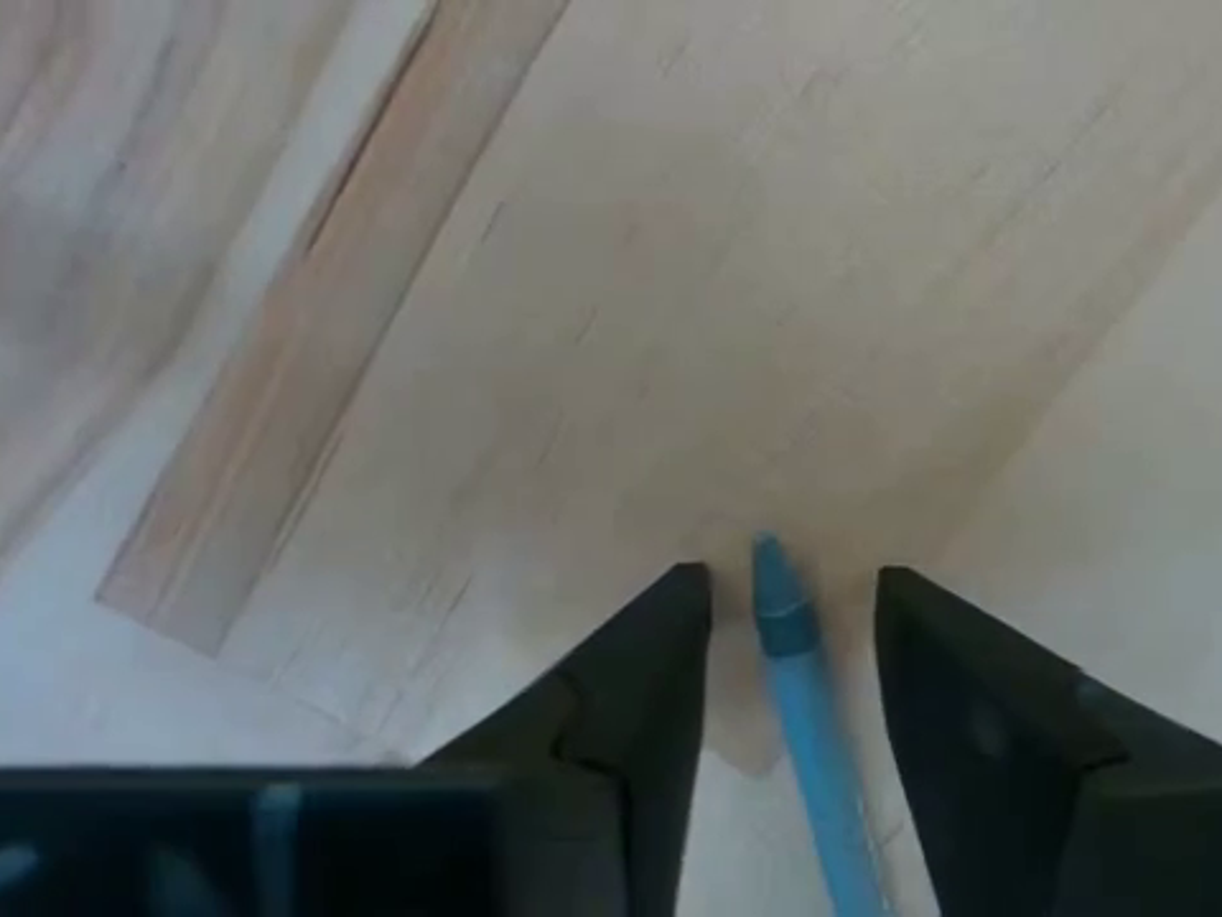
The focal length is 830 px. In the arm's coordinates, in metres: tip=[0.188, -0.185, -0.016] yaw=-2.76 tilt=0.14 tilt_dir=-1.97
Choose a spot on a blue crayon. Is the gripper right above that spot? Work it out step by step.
Blue crayon: pixel (795, 689)
Going straight down, the gripper lands at: (802, 609)
Offset right in the image ≈ -0.001 m
Offset up in the image ≈ -0.009 m
Image right, in the arm's axes = (cos(yaw), sin(yaw)) = (cos(-2.76), sin(-2.76)) = (-0.928, -0.372)
Image up, in the arm's axes = (-sin(yaw), cos(yaw)) = (0.372, -0.928)
Move = offset right × image right + offset up × image up = -0.001 × (-0.928, -0.372) + (-0.009) × (0.372, -0.928) = (-0.002, 0.009) m
Target = tip + move = (0.188, -0.185) + (-0.002, 0.009) = (0.186, -0.176) m
Length of the move = √((-0.002)² + 0.009²) = 0.009 m
Lined up (within 0.02 m)? 0.009 < 0.02, so yes
